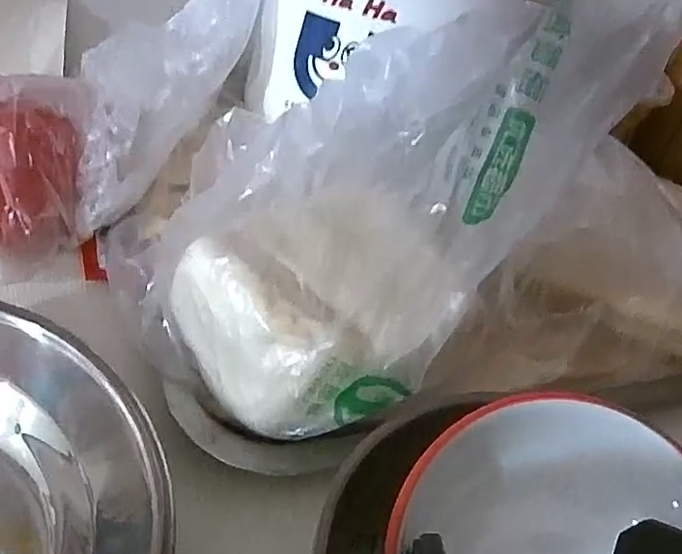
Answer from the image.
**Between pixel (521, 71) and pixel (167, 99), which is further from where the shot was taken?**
Pixel (167, 99)

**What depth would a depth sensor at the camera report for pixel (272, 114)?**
0.305 m

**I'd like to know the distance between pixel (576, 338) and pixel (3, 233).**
0.221 m

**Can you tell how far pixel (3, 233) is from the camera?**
0.254 m

